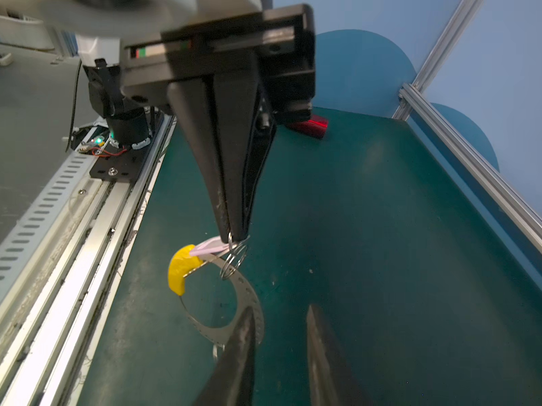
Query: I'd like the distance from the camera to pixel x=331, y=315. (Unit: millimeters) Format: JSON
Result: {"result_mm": 321}
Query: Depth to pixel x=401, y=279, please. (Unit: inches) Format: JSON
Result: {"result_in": 14.8}
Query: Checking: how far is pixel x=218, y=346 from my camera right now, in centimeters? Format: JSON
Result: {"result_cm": 27.7}
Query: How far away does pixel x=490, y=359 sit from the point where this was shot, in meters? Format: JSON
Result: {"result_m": 0.326}
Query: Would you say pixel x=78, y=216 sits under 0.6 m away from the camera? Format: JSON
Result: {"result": true}
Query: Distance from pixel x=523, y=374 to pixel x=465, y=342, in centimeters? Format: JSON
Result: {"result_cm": 7.7}
